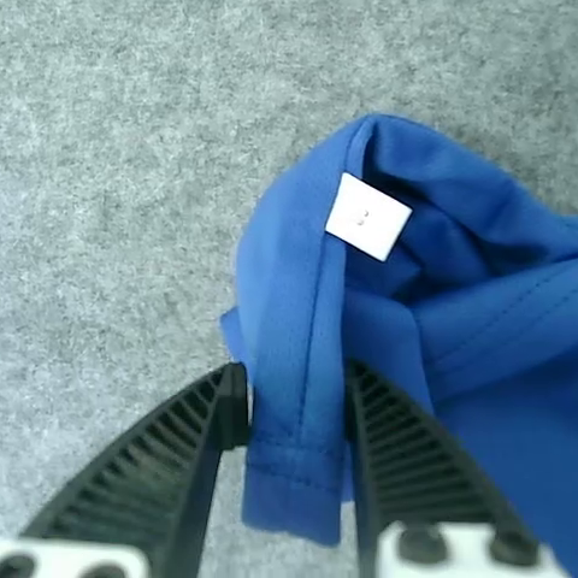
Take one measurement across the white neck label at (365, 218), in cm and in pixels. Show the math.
Real size ≈ 1.6 cm
Edge pixels: (335, 201), (397, 236)
Apparent size = √((397 − 335)² + (236 − 201)²) = 71 px
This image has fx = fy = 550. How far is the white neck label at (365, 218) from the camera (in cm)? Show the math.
Distance = focal length × real size / apparent size = 550 × 1.6 / 71 = 12.4 cm
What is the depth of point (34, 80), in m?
0.19
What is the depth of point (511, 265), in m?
0.15
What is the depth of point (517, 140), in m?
0.17
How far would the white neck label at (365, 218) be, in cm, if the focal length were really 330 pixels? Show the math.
Distance = focal length × real size / apparent size = 330 × 1.6 / 71 = 7.4 cm
